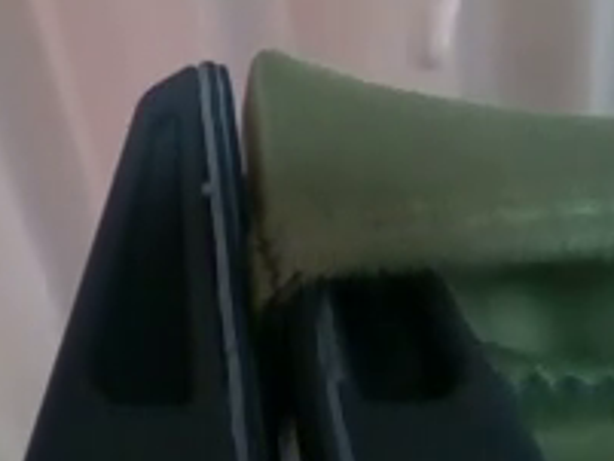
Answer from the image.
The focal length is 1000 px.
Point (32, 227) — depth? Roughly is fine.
Somewhere near 0.73 metres.
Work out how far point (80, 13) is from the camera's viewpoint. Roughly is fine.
Somewhere near 0.66 metres.
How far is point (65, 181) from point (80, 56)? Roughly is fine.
roughly 0.10 metres
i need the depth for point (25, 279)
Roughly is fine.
The camera is 0.75 metres from point (25, 279).
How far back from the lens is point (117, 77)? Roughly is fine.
It's 0.70 metres away.
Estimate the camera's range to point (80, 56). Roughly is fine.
Close to 0.68 metres.
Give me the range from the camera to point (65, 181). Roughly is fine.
The depth is 0.73 metres.
